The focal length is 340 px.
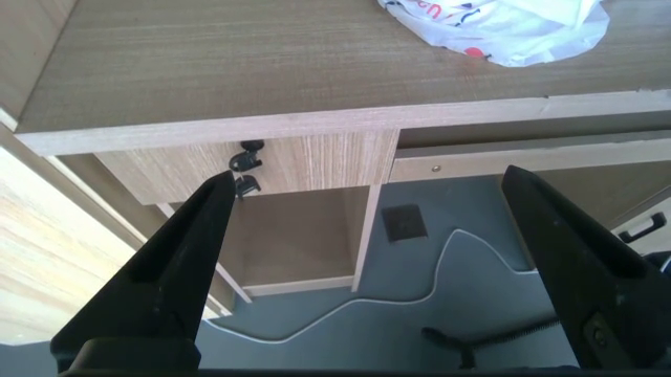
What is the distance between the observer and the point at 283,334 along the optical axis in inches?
35.06

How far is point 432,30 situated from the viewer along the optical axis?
0.317m

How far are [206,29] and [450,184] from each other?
97.8 centimetres

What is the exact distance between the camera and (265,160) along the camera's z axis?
37.0cm

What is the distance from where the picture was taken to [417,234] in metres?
1.038

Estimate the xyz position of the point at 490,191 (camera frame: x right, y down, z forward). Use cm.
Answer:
(51.6, -2.4, 113.3)

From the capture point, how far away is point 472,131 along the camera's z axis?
412mm

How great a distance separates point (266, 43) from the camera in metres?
0.314

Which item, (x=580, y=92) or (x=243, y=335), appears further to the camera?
(x=243, y=335)

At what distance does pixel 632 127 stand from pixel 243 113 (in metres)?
0.470

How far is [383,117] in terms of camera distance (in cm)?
30.4

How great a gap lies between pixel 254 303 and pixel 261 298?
0.072 feet

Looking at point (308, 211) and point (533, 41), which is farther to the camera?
point (308, 211)

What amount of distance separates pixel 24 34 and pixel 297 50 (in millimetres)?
211

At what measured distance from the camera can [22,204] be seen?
1.133 ft

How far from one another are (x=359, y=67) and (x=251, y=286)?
0.649 metres

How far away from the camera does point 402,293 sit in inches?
37.54

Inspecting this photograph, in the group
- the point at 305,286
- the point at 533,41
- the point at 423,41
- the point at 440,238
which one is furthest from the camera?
the point at 440,238

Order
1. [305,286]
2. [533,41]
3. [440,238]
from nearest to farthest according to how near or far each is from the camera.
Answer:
[533,41] → [305,286] → [440,238]

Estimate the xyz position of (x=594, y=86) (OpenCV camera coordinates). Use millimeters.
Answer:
(230, -99, 299)

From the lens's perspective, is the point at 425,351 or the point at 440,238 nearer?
the point at 425,351

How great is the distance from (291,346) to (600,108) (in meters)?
0.810

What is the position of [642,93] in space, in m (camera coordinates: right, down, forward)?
(0.271, -0.093, 0.299)
